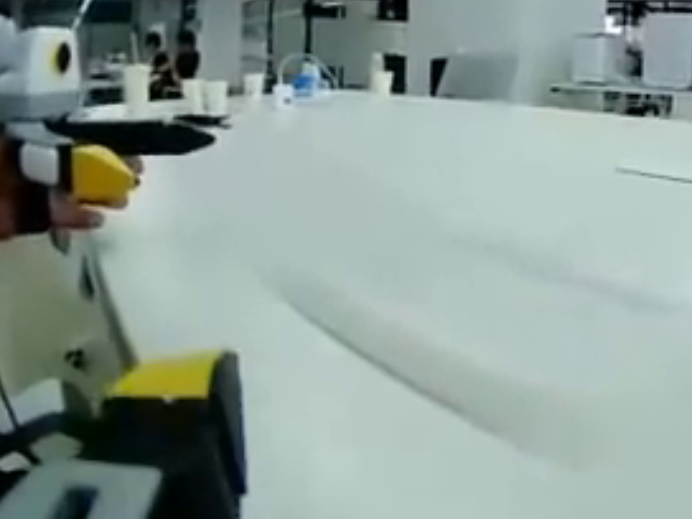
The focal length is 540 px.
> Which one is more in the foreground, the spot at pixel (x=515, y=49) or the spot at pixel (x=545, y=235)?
spot at pixel (x=545, y=235)
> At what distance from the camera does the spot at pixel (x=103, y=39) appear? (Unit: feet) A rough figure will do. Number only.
19
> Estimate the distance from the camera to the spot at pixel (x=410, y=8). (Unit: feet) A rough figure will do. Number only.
12
